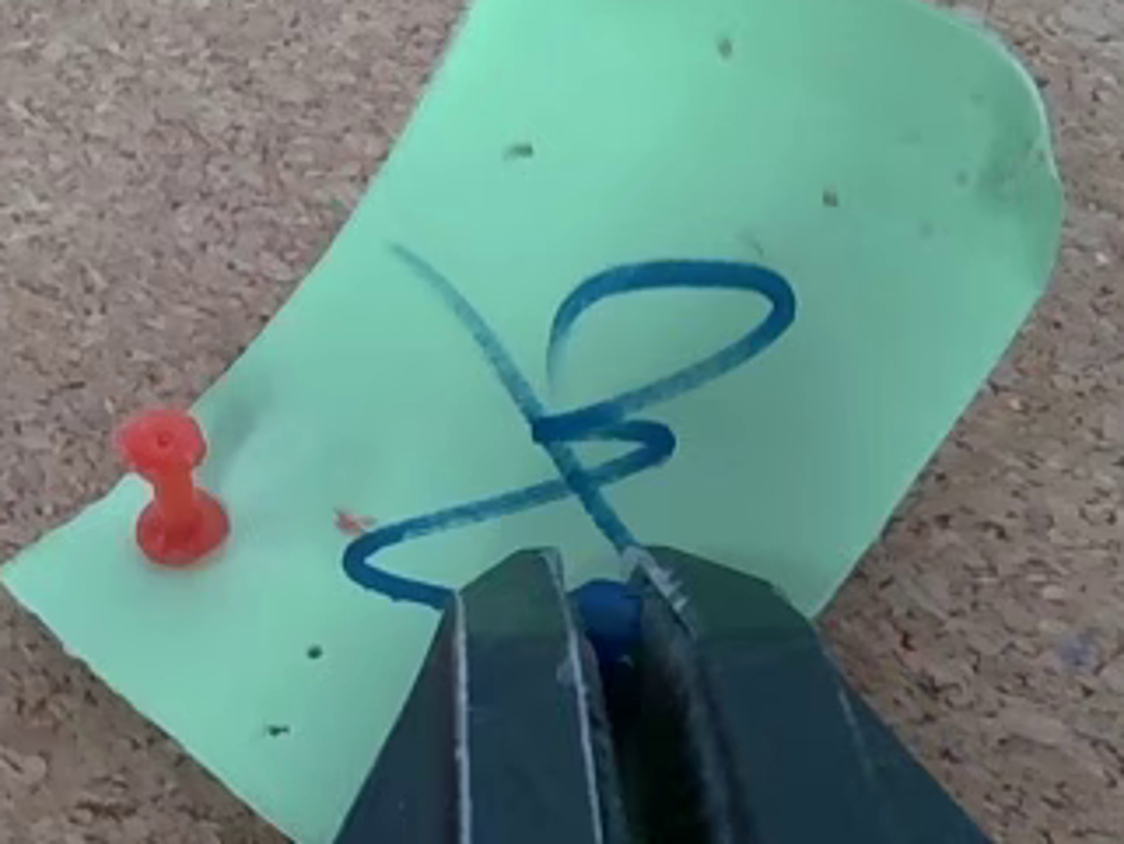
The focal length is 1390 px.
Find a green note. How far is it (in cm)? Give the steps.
Location: (705, 225)
Edges: (347, 227), (840, 579)
Size in the image = √((840 − 347)² + (579 − 227)²) = 606 px
Actual size ≈ 5.4 cm
Depth = focal length × actual size / size in the image = 1390 × 5.4 / 606 = 12.4 cm
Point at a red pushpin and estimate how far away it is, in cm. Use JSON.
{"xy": [183, 523], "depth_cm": 10.9}
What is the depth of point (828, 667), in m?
0.08
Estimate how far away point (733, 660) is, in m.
0.08
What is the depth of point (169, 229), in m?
0.13
